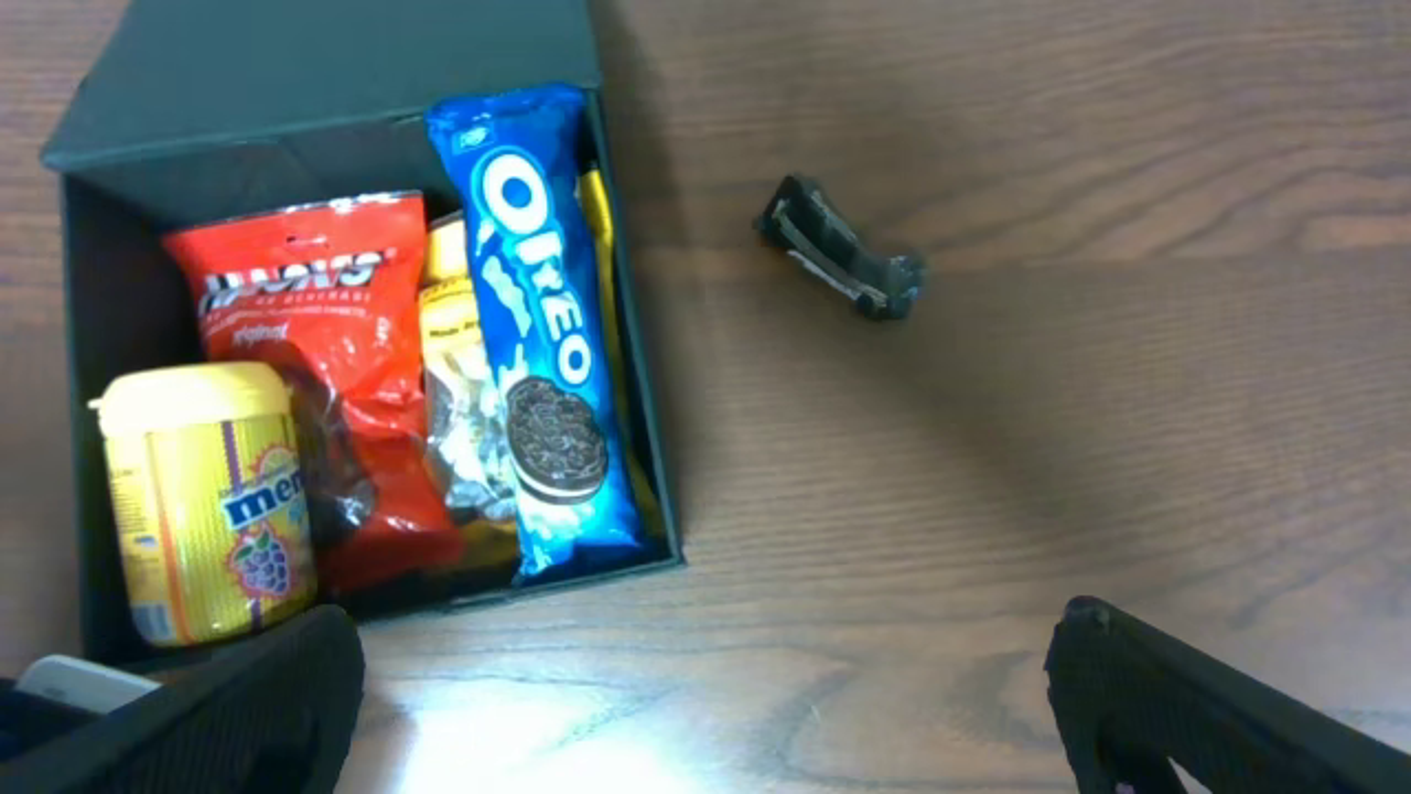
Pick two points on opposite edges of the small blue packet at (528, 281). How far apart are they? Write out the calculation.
Actual size: about 17.3 cm
Edges: (503, 96), (569, 575)
Apparent size = sqrt((569 - 503)^2 + (575 - 96)^2) = 484 px
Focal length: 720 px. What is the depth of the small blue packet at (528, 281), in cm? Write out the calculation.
Depth = focal length * actual size / apparent size = 720 * 17.3 / 484 = 25.7 cm
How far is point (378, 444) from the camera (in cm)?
28.4
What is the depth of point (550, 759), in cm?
30.3
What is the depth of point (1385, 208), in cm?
37.0
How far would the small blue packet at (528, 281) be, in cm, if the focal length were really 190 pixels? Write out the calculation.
Depth = focal length * actual size / apparent size = 190 * 17.3 / 484 = 6.8 cm
